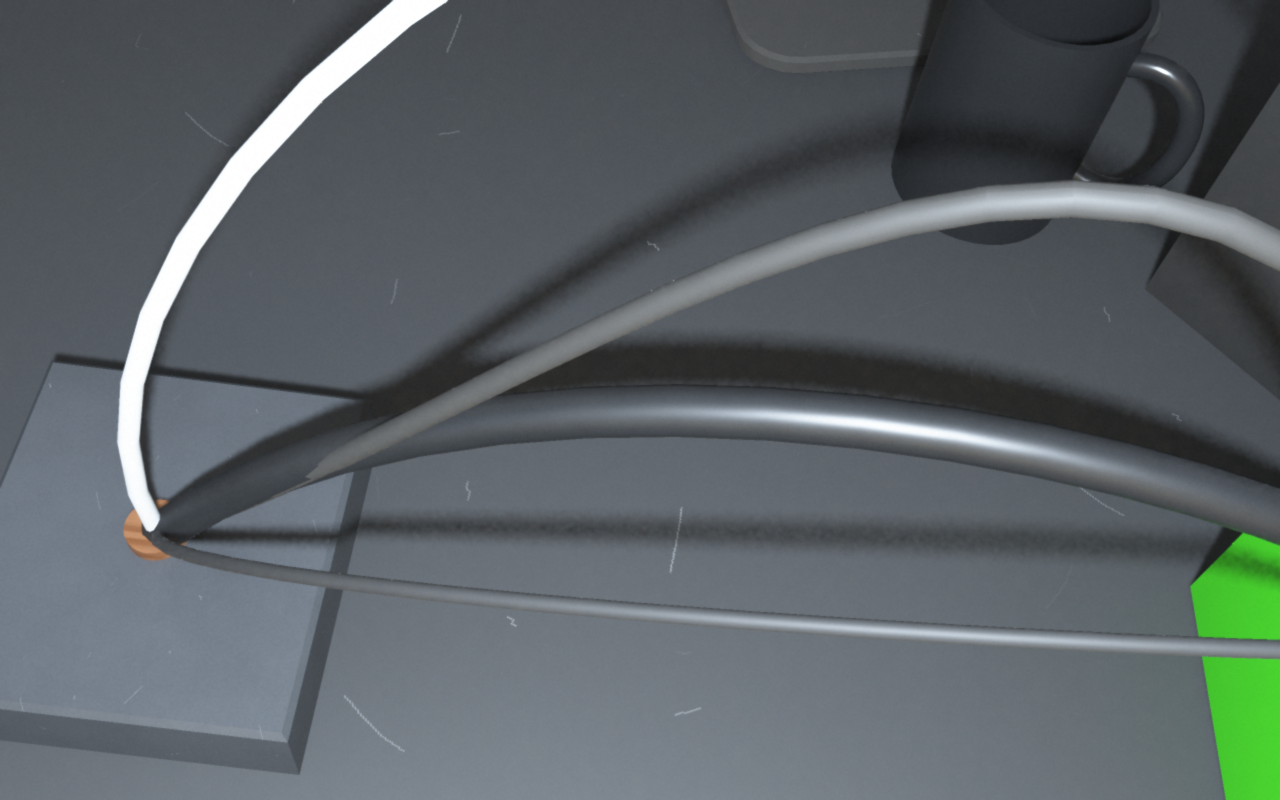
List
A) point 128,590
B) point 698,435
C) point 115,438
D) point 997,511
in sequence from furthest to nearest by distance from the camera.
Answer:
point 997,511 → point 115,438 → point 128,590 → point 698,435

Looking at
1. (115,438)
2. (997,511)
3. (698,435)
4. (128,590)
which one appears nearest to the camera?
(698,435)

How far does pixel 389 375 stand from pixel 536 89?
169mm

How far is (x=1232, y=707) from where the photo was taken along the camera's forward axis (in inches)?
17.35

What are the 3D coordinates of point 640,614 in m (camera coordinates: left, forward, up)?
(0.000, 0.281, -0.046)

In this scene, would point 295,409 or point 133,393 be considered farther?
point 295,409

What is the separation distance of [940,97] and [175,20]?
1.125 feet

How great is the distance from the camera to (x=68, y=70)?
0.576m

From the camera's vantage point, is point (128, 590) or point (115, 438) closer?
point (128, 590)

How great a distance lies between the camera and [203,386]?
452 millimetres

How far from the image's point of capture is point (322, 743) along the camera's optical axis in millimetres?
421

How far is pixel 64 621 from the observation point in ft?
1.315

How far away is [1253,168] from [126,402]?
1.320 feet

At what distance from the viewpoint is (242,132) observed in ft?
1.854

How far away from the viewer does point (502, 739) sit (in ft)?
1.403

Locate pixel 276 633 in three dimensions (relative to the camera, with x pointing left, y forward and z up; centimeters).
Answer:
(11.2, 40.5, -7.2)

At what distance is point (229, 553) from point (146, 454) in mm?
48

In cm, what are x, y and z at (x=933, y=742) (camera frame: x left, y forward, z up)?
(-9.8, 44.1, -11.5)

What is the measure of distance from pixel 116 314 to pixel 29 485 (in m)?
0.101

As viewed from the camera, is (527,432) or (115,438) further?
(115,438)

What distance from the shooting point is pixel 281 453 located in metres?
0.376

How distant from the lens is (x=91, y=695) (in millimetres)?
389

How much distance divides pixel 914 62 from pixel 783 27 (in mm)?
65
